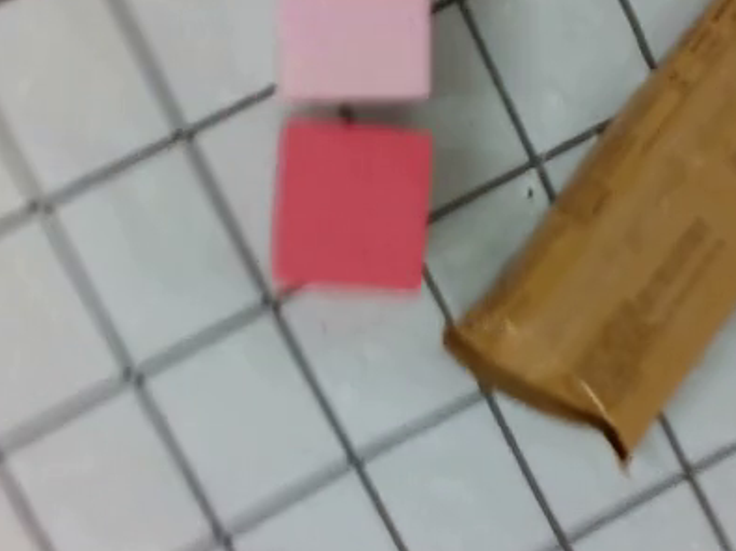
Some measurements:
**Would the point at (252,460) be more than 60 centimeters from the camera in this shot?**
No.

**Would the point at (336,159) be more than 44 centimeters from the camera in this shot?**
No.

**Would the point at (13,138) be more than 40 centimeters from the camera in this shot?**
No.

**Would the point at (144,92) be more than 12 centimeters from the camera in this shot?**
Yes.

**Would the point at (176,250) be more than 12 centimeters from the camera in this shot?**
Yes.

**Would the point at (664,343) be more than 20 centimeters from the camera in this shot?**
Yes.

